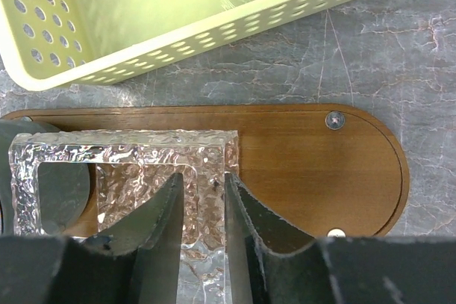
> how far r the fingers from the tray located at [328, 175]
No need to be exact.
10 cm
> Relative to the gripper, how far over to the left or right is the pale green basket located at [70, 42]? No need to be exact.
9 cm to the left
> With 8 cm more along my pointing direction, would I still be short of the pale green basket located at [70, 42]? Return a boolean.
true
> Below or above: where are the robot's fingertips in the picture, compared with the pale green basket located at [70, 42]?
below
